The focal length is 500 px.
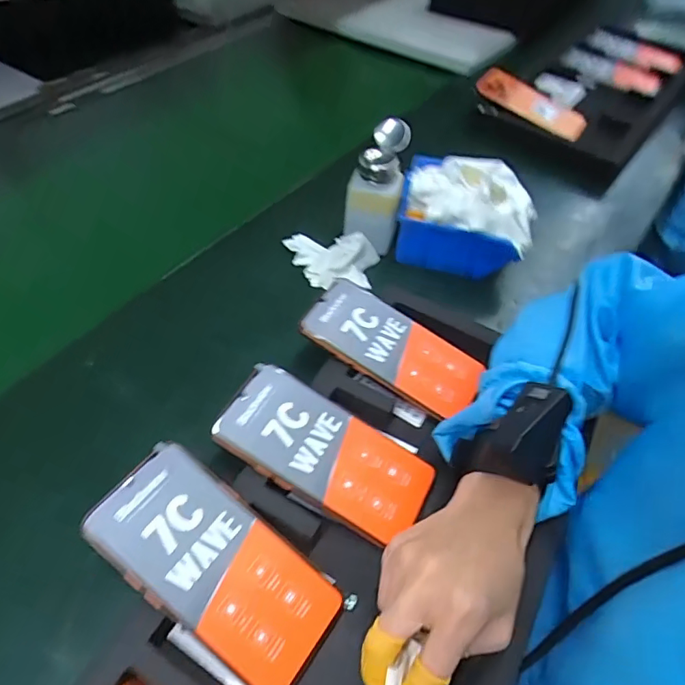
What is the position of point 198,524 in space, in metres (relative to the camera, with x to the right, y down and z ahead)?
(-0.094, 0.119, 0.328)

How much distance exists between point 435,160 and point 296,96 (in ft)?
2.41

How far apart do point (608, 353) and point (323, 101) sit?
3.246ft

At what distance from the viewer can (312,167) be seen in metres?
1.45

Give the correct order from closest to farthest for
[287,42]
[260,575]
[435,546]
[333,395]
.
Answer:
[435,546], [260,575], [333,395], [287,42]

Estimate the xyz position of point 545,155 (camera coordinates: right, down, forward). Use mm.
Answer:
(260, -240, 645)

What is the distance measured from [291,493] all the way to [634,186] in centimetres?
64.5

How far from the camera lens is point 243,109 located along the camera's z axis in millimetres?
1277

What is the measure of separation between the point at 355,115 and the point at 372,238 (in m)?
0.76

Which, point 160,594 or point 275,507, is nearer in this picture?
point 160,594

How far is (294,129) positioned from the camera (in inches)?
51.35

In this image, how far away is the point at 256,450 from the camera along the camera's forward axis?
363mm

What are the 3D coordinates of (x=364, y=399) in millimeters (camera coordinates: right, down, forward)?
(18, 47, 417)

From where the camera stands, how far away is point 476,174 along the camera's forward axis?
0.49 m

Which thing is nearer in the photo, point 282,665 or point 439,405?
point 282,665

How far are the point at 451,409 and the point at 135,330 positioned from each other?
0.29m

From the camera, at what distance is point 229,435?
1.192ft

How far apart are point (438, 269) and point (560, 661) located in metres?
0.36

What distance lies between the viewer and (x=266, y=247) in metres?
0.56

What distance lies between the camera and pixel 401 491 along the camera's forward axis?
37.2 centimetres

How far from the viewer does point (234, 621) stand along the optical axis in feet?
1.00

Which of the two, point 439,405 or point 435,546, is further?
point 439,405

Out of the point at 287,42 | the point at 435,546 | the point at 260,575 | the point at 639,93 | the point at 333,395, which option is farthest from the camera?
the point at 287,42
